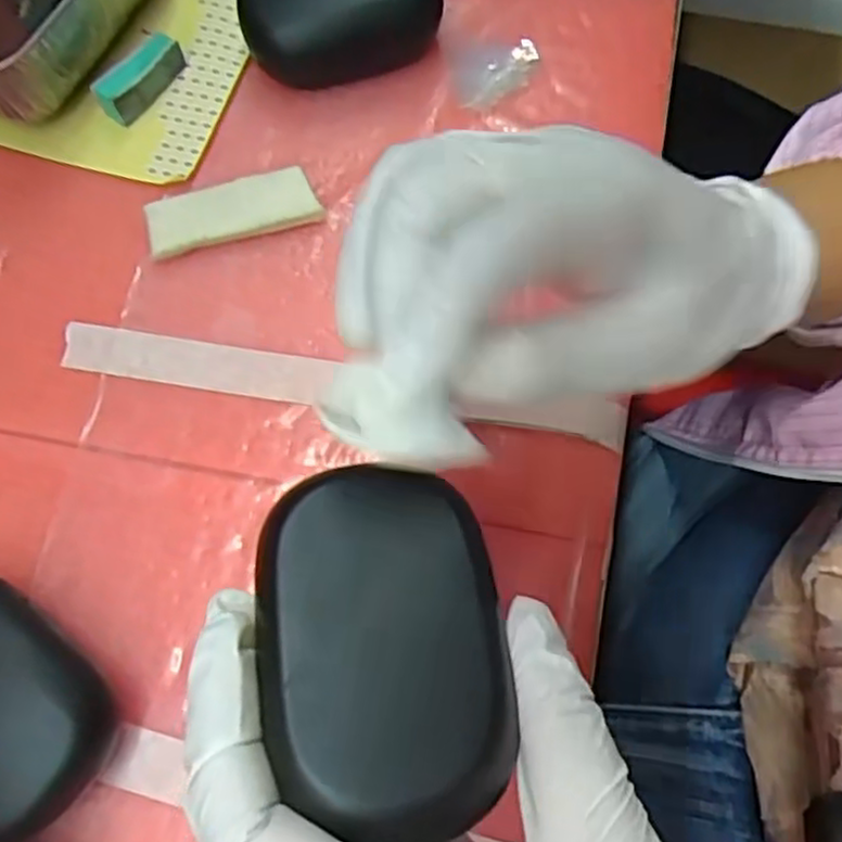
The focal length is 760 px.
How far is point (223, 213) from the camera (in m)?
0.306
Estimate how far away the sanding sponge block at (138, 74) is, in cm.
32.5
